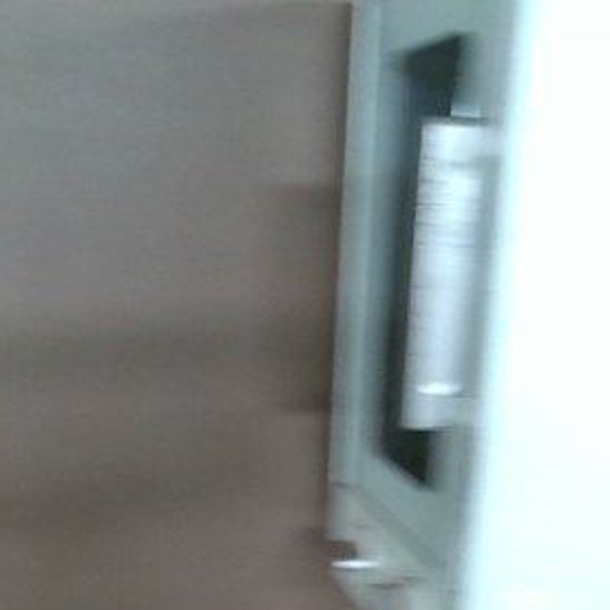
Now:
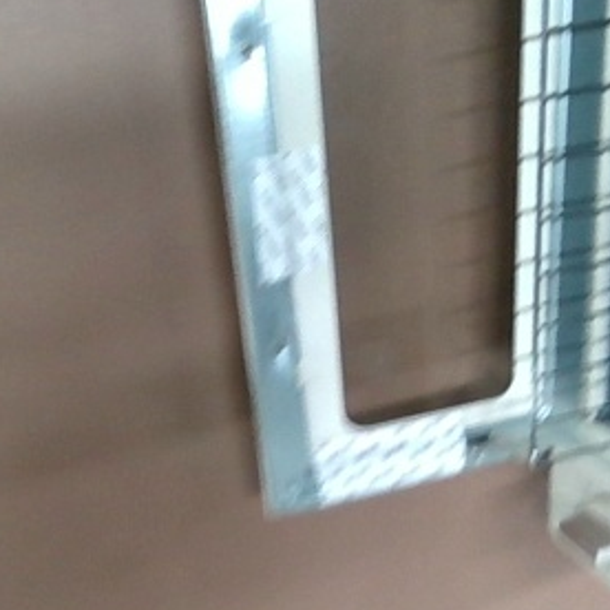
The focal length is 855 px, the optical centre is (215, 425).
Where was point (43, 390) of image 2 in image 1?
out of view
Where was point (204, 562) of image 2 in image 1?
[44, 539]
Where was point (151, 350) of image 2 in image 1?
[26, 355]
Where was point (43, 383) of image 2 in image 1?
out of view
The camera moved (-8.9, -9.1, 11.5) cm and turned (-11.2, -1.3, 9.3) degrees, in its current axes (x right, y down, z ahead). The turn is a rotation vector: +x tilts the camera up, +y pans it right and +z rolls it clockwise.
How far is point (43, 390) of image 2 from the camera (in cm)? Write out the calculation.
Same point in image 1: out of view, so can't triangulate
Estimated depth: about 39.2 cm
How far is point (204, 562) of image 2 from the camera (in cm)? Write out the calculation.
Same point in image 1: (44, 539)
Lens distortion: small
Without the rotation = (44, 539) rotated by (11.2, 1.3, -9.3) degrees = (73, 396)
Disparity in y = 396 - 562 = -166 px
Pixels from centre = 396 - 425 = -29 px
Depth = (focal length * move down - pixels from centre * move ahead) / disparity = (855 * (-9.1) - (-29) * 11.5) / (-166) = (-7780.5 - (-333.5)) / (-166) = -7447 / (-166) = 44.9 cm
